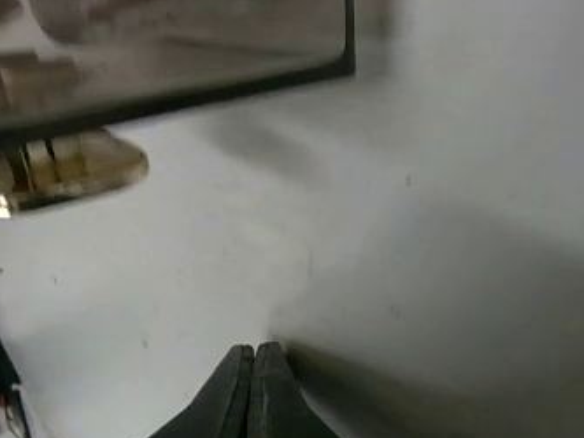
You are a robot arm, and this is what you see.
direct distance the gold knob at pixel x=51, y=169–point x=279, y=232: 49 mm.
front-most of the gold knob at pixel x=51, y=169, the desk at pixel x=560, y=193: The desk.
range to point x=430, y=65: 91 mm.
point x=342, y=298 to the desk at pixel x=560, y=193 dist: 51 mm.
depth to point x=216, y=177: 154 mm.
